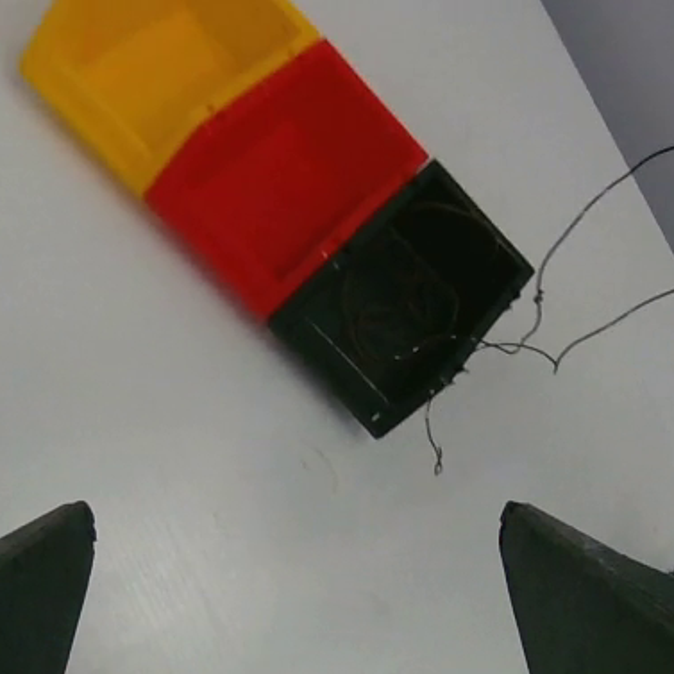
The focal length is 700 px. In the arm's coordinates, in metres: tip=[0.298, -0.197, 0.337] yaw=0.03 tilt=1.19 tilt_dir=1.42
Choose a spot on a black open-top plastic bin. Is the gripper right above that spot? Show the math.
Black open-top plastic bin: pixel (388, 322)
Spot straight below the gripper: (95, 592)
Offset right in the picture ~ 0.216 m
Offset up in the picture ~ 0.219 m
Picture right, in the arm's axes = (cos(yaw), sin(yaw)) = (cos(0.03), sin(0.03)) = (1.000, 0.030)
Picture up, in the arm's axes = (-sin(yaw), cos(yaw)) = (-0.030, 1.000)
Move = offset right * picture right + offset up * picture up = 0.216 * (1.000, 0.030) + 0.219 * (-0.030, 1.000) = (0.209, 0.225) m
Goal = tip + move = (0.298, -0.197) + (0.209, 0.225) = (0.507, 0.028) m
Distance to move = sqrt(0.209**2 + 0.225**2) = 0.307 m
Lined up (within 0.02 m)? 0.307 >= 0.02, so no
